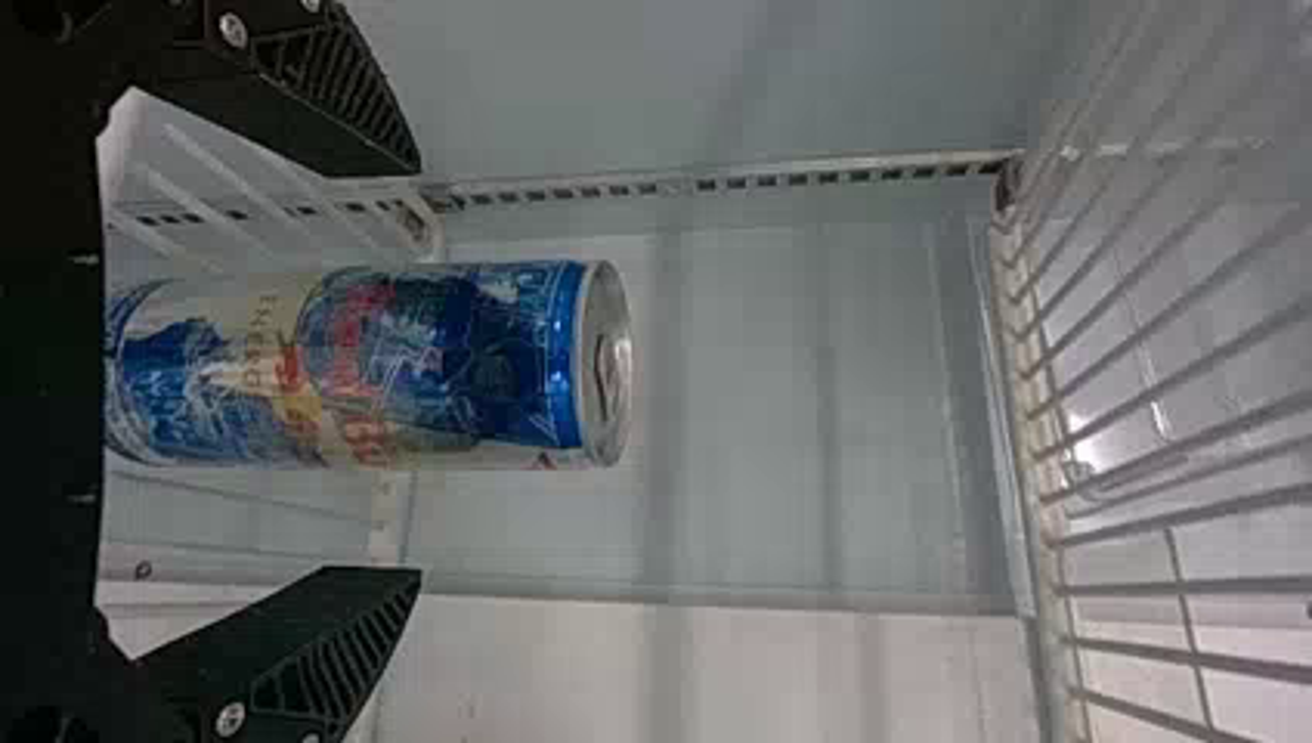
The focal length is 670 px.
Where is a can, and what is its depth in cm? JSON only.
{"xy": [453, 366], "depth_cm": 14.9}
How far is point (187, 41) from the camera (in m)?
0.103
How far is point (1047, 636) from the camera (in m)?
0.244
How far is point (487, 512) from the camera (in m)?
0.321
